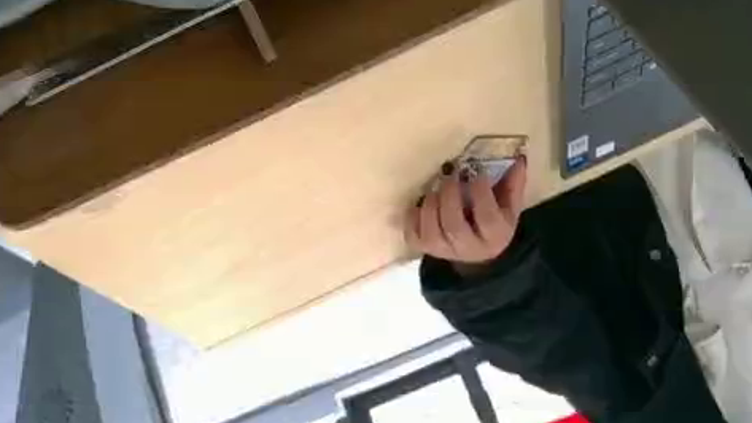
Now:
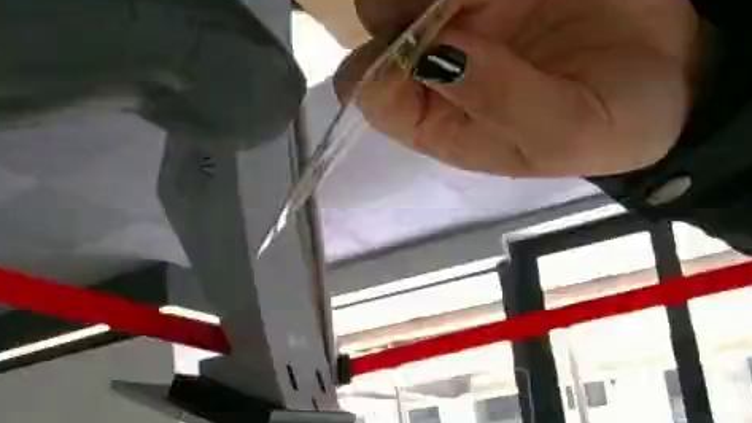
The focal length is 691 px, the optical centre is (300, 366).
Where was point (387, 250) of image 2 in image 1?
[230, 419]
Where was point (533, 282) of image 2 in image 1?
out of view
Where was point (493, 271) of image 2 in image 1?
out of view
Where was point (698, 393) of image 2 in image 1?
out of view
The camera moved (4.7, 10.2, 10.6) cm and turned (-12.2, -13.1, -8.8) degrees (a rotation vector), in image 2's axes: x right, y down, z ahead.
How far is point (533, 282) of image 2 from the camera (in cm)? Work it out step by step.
In image 1: out of view, so can't triangulate
Depth by eye ≈ 335.5 cm
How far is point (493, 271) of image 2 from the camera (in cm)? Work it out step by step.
In image 1: out of view, so can't triangulate
Depth by eye ≈ 337.9 cm
